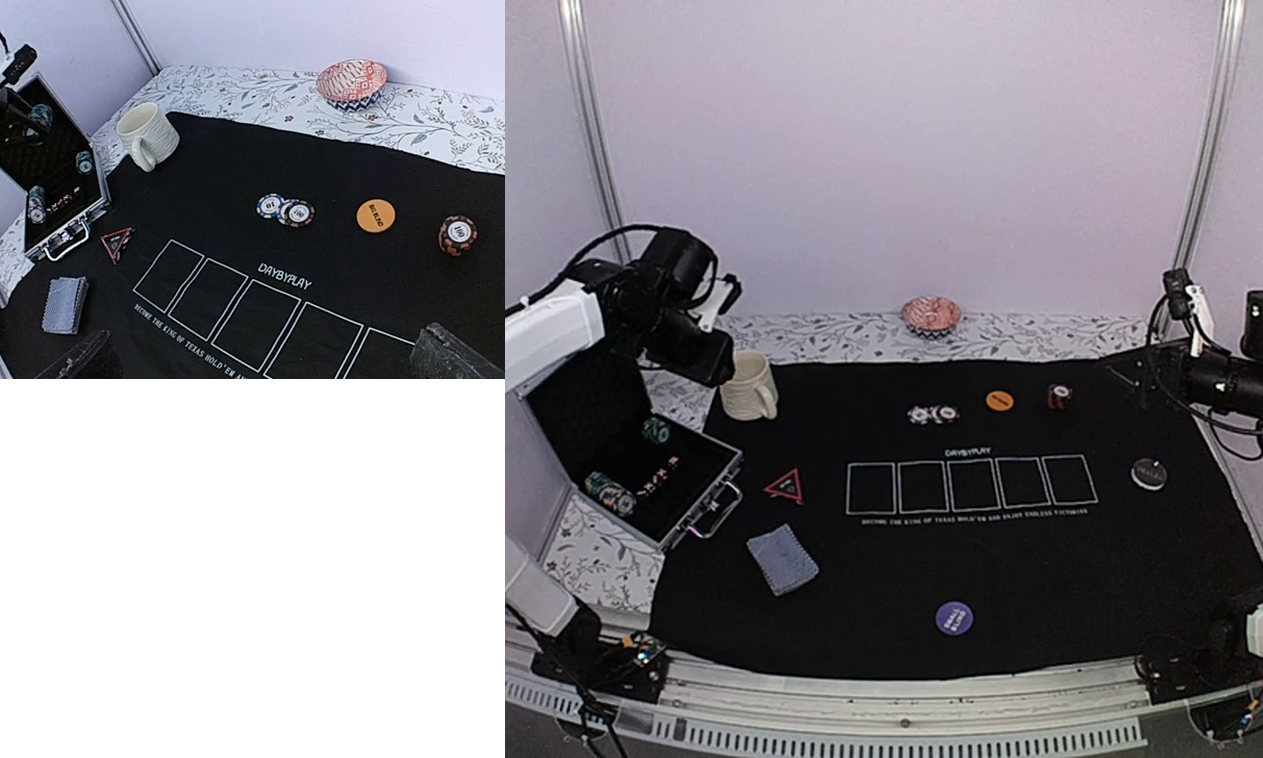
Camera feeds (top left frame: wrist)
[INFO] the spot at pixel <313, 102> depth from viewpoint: 61.4 centimeters
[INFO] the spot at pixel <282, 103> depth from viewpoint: 64.4 centimeters
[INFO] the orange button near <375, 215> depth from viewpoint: 42.1 centimeters
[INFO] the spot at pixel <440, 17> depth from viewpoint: 42.9 centimeters
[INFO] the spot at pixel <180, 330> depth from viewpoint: 41.0 centimeters
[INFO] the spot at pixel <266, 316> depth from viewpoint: 38.8 centimeters
